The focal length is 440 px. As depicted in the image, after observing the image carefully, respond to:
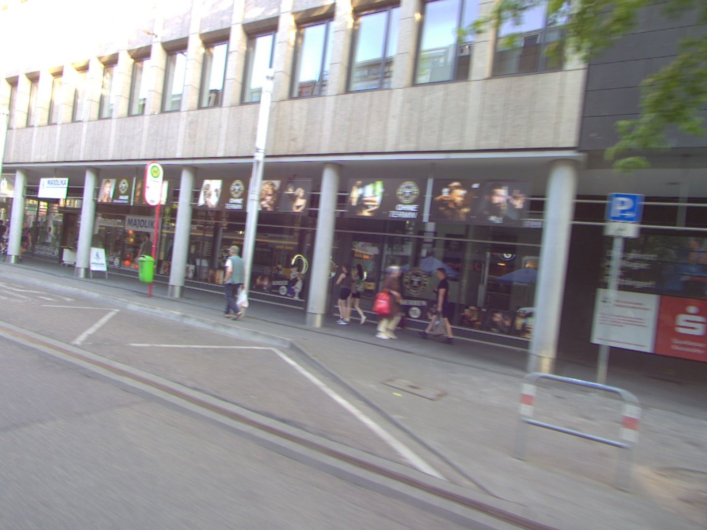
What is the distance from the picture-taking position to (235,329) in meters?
8.69

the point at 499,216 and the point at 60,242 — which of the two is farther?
the point at 60,242

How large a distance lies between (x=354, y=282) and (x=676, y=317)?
7.39 metres

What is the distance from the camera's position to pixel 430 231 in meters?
14.7

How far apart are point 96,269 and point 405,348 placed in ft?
41.5

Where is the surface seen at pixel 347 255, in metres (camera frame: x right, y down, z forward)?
(-0.17, -0.29, 13.83)

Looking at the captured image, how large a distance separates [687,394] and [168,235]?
17727 millimetres

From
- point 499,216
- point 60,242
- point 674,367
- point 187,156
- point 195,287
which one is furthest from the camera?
point 60,242

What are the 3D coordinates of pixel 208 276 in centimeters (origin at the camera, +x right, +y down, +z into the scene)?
(-563, 45, 1684)

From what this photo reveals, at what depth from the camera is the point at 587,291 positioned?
406 inches

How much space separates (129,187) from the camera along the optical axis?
14428 mm

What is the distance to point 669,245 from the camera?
9.62 meters

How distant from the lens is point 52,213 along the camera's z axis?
23778 millimetres

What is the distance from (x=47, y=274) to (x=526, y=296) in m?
17.1

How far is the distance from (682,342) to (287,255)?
12732mm

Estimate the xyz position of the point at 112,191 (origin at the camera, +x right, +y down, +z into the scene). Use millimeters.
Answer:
(-8288, -2444, 14973)

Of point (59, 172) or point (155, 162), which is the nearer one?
point (155, 162)

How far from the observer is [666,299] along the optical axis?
9608mm

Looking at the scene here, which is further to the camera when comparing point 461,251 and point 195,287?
point 195,287

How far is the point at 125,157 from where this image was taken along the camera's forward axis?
1405 cm

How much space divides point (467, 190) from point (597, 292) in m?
4.14

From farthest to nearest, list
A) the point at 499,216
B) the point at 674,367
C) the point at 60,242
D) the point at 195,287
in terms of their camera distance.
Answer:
the point at 60,242 → the point at 195,287 → the point at 674,367 → the point at 499,216

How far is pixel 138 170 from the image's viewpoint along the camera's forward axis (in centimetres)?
1459
